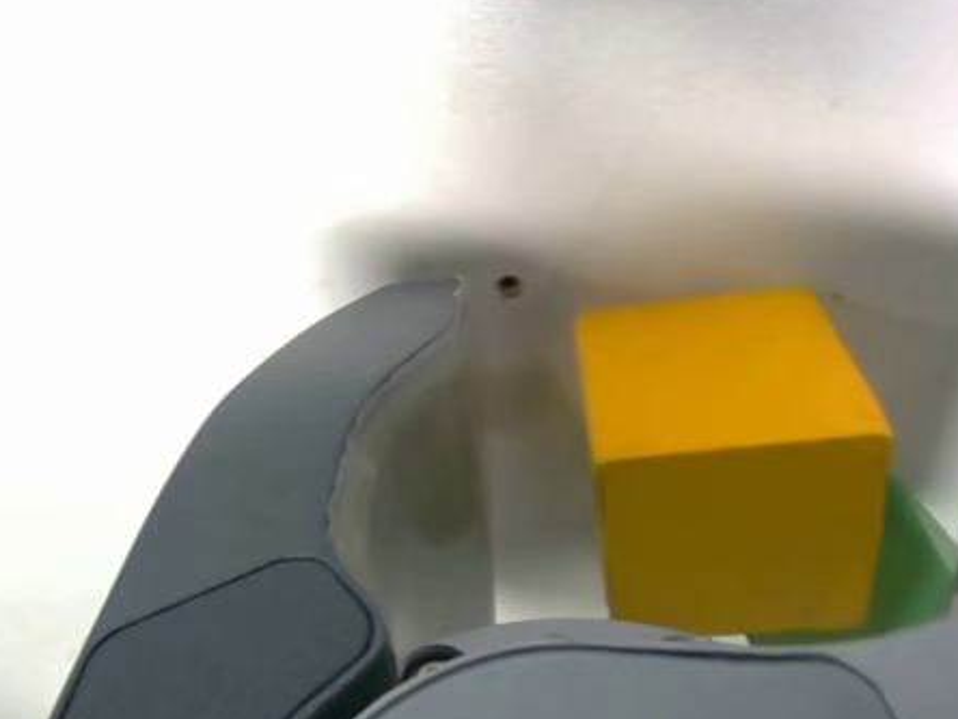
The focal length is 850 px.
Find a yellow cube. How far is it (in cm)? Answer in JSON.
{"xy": [741, 439], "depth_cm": 11.1}
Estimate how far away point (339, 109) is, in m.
0.127
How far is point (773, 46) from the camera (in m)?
0.120
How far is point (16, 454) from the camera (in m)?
0.170
